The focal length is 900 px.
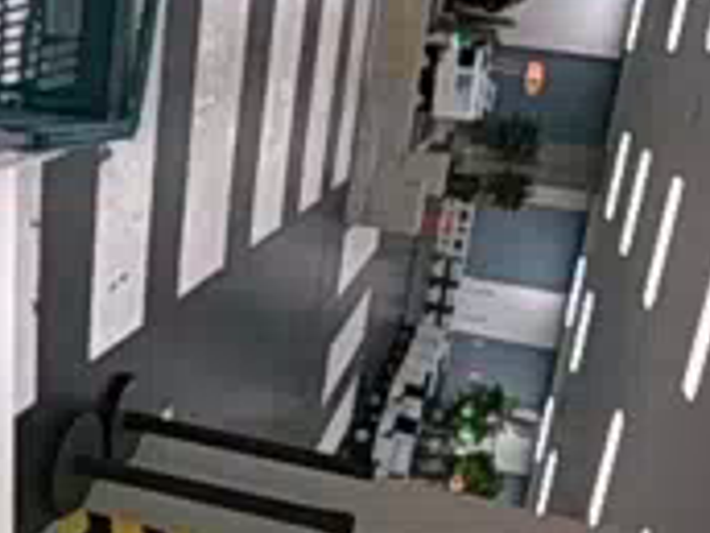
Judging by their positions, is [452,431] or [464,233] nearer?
[452,431]

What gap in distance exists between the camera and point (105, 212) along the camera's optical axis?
103.49 inches

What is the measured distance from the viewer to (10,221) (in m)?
0.706

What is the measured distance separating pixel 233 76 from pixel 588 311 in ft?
32.520

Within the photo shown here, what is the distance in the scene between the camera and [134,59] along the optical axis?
0.528 metres

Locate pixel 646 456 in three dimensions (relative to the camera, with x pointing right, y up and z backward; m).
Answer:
(2.344, -1.555, -7.448)

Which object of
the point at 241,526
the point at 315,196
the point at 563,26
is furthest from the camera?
the point at 563,26

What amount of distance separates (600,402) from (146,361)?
25.619ft

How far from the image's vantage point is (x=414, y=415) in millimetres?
10449

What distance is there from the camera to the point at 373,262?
8.910 meters

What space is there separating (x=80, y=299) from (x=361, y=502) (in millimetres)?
1225

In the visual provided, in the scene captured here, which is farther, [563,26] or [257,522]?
[563,26]

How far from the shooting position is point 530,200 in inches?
596.28

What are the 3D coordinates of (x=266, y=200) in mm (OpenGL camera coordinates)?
(-448, 324, -4436)

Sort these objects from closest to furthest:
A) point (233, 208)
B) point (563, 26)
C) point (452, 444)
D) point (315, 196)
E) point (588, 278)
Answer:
point (233, 208) < point (315, 196) < point (452, 444) < point (588, 278) < point (563, 26)

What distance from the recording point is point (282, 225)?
4.932 meters

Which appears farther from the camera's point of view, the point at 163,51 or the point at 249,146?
the point at 249,146

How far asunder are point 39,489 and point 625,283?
866.1 centimetres

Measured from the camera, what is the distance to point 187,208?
3366 millimetres

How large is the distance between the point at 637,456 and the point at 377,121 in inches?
142.30

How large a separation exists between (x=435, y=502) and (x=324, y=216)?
123.41 inches

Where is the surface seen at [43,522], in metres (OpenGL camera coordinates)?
(-0.926, -0.762, -2.553)

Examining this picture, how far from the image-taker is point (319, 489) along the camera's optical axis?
3232 millimetres
